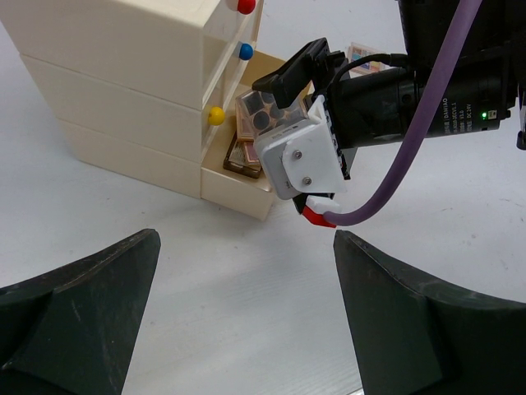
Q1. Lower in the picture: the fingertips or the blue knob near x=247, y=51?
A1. The fingertips are lower in the picture.

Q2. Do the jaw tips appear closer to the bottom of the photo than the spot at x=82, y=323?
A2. No.

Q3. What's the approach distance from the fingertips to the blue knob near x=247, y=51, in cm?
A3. In the pointing direction, the distance still to close between the jaws and the blue knob near x=247, y=51 is 29.9 centimeters.

